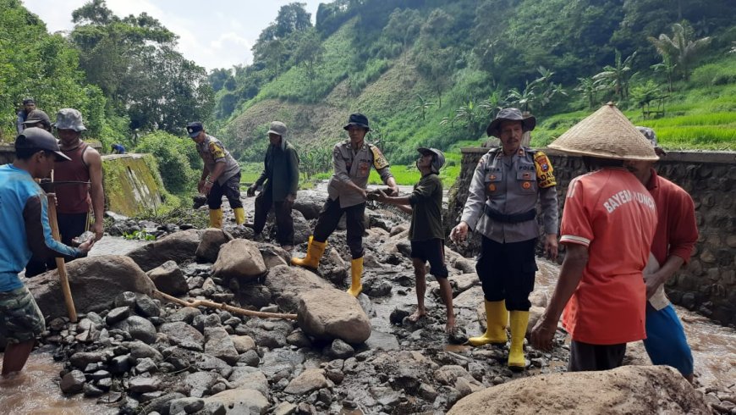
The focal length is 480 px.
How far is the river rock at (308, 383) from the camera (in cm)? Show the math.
Edges: (283, 390), (326, 376)
True span ≈ 34.3 cm
Span in the image = √((326 - 283)² + (390 - 376)²) = 45 px
Distance from the camera = focal length · true span / span in the image = 480 · 34.3 / 45 = 365.9 cm
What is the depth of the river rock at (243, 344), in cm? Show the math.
Edges: (233, 344), (255, 344)
True span ≈ 20.1 cm
Span in the image = 255 - 233 = 22 px
Distance from the camera = focal length · true span / span in the image = 480 · 20.1 / 22 = 438.5 cm
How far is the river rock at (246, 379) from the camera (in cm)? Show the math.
Edges: (228, 380), (269, 389)
True span ≈ 32.2 cm
Span in the image = √((269 - 228)² + (389 - 380)²) = 42 px
Distance from the camera = focal length · true span / span in the image = 480 · 32.2 / 42 = 368.0 cm
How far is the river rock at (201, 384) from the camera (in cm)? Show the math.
Edges: (183, 381), (216, 381)
True span ≈ 24.7 cm
Span in the image = 216 - 183 = 33 px
Distance from the camera = focal length · true span / span in the image = 480 · 24.7 / 33 = 359.3 cm
